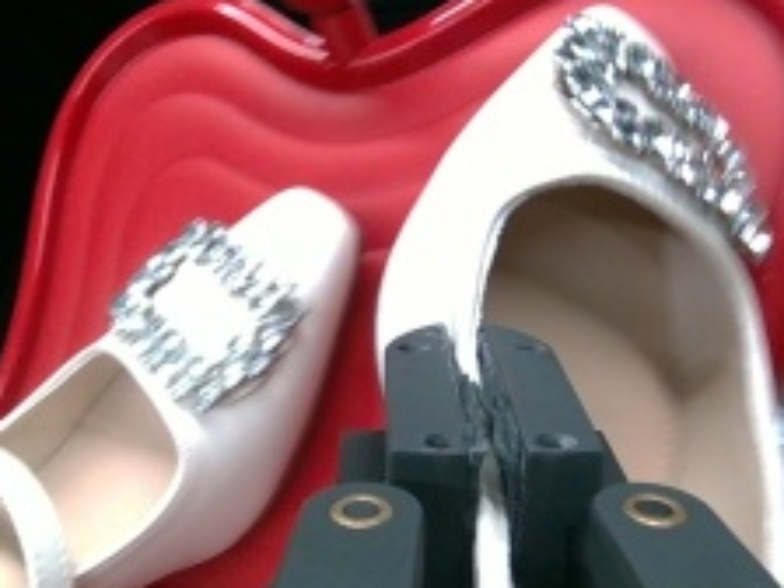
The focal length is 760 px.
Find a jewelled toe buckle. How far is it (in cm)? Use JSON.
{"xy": [204, 313], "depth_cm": 20.1}
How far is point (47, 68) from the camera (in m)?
1.15
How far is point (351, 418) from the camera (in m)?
0.22
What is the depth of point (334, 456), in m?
0.22
